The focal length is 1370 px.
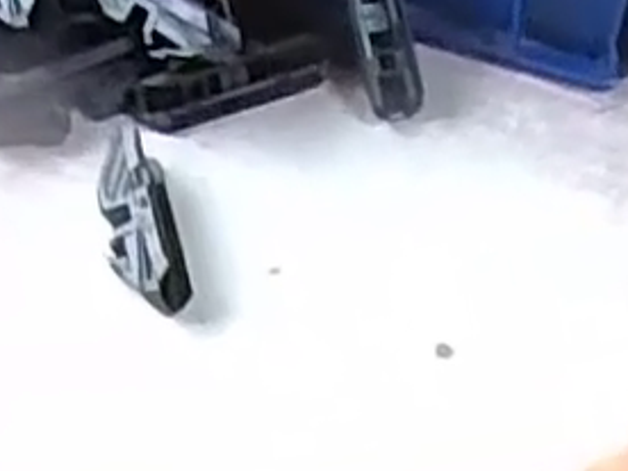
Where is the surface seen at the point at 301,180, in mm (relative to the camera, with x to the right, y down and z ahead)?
(-4, -20, 506)

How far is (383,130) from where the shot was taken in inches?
20.58

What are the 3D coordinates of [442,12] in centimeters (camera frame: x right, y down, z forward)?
(5.0, -8.5, 53.3)

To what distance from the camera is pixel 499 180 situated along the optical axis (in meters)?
0.509

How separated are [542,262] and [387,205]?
2.38 inches

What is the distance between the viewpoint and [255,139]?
51.7 centimetres

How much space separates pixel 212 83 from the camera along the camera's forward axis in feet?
1.701

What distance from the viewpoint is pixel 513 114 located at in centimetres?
52.8

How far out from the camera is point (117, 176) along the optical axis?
48.3 cm

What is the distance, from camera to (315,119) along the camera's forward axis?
52.6cm

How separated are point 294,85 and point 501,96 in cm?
8.0

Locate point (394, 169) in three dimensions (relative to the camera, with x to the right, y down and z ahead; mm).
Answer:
(30, -24, 512)

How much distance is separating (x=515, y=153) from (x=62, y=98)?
16.7 centimetres

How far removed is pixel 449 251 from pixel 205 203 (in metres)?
0.088

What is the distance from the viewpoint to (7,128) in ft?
1.682

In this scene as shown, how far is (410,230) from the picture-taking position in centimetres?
49.5

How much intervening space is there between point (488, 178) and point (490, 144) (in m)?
0.017

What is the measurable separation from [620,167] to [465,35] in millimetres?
80
